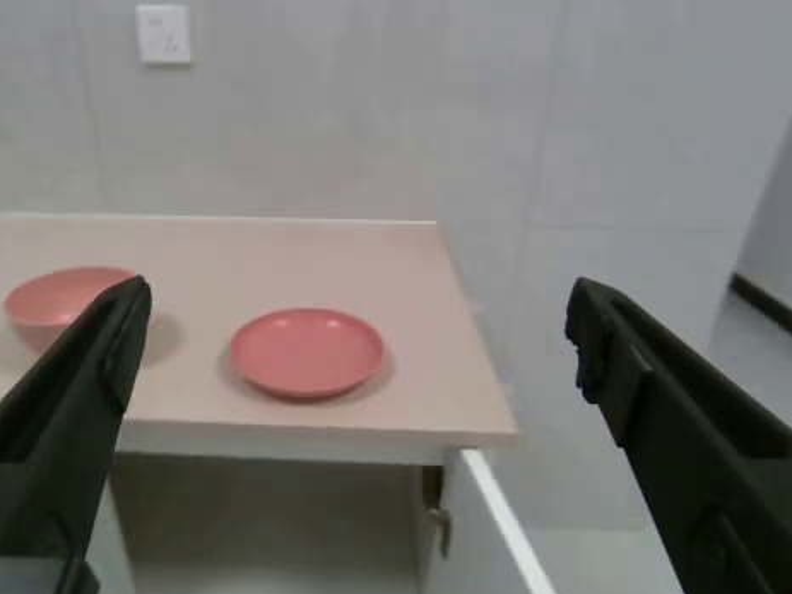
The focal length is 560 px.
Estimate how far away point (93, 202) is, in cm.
105.3
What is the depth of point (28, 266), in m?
0.849
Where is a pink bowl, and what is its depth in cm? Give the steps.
Pixel: (305, 350)
Edge pixels: (231, 353), (384, 353)
Size in the image = 384 - 231 = 153 px
Physical size ≈ 16.3 cm
Distance = focal length · physical size / size in the image = 560 · 16.3 / 153 = 59.7 cm
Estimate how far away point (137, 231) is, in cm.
97.1
